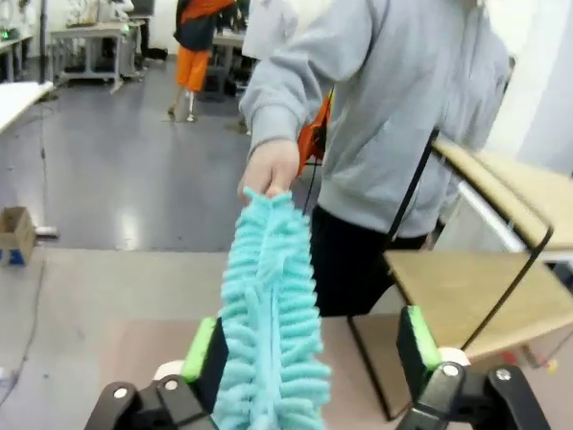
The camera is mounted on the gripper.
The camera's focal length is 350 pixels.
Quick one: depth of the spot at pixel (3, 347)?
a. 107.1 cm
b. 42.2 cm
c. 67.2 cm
a
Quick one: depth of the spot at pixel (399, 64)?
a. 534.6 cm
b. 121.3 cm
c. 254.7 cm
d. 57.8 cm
d
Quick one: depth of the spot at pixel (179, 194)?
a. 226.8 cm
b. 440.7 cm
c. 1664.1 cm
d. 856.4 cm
a
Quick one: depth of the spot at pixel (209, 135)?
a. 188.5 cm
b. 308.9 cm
b
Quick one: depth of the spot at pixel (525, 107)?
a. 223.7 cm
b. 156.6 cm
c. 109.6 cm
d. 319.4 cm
b
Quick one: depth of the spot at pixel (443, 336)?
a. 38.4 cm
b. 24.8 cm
a
